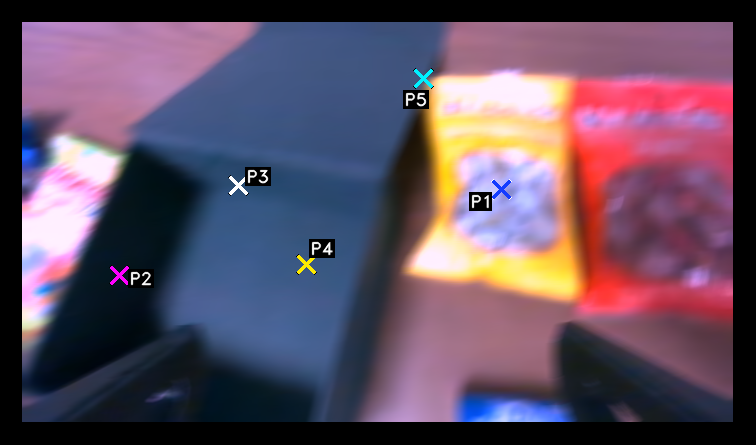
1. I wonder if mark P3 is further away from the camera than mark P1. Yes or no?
Yes.
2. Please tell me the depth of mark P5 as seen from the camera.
~292 millimetres.
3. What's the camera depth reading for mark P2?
~268 millimetres.
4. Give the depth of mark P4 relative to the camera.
~288 millimetres.
